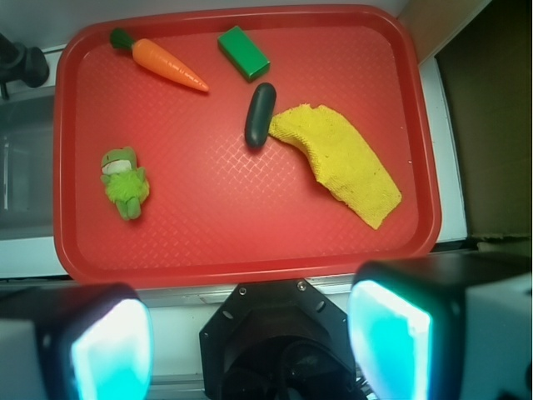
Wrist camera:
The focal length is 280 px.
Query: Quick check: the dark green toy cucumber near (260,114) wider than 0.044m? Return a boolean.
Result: false
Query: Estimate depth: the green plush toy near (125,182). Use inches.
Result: 10.2in or so.
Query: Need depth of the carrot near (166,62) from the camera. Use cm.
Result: Roughly 28.6cm.
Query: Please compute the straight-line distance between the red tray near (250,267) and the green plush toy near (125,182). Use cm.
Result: About 14.6cm.
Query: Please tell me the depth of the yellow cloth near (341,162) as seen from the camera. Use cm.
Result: About 26.5cm.
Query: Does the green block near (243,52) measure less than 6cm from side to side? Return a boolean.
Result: true
